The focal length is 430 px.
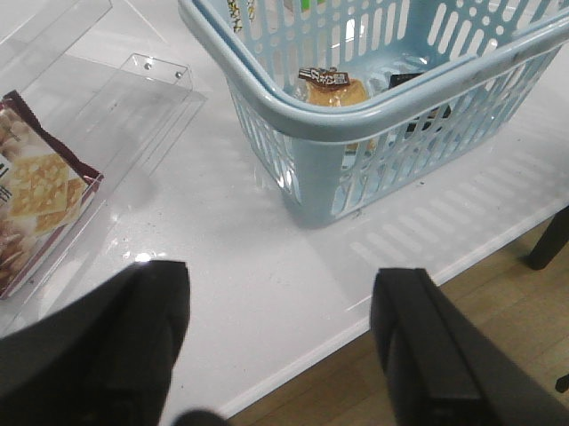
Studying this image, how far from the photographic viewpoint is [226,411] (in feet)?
1.108

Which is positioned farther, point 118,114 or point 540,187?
point 118,114

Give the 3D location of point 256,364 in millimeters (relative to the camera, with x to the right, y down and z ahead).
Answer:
(-23, 139, 357)

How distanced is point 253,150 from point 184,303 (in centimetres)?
37.9

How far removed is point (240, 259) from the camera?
41.0 centimetres

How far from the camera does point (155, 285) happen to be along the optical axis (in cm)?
10.2

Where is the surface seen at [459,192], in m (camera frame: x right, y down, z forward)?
(0.175, -0.001, 0.442)

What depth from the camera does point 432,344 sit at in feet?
0.271

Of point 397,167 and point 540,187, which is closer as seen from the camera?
point 397,167

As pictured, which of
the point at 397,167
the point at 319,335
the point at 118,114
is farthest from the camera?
the point at 118,114

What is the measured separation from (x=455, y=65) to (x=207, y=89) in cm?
33.9

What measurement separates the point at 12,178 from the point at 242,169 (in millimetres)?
209

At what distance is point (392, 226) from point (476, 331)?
0.343 metres

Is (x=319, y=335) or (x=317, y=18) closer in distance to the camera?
(x=319, y=335)

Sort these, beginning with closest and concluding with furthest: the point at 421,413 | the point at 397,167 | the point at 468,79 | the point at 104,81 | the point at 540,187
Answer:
the point at 421,413, the point at 468,79, the point at 397,167, the point at 540,187, the point at 104,81

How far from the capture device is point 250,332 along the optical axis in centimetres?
37.1

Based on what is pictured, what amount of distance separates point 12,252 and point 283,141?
24.9cm

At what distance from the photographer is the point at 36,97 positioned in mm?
548

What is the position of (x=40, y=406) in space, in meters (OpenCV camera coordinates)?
(-0.037, 0.032, 0.066)

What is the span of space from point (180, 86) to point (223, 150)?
0.123 metres

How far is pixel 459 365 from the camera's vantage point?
78 millimetres

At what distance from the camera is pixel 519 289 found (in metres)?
1.150

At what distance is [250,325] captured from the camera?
374 millimetres
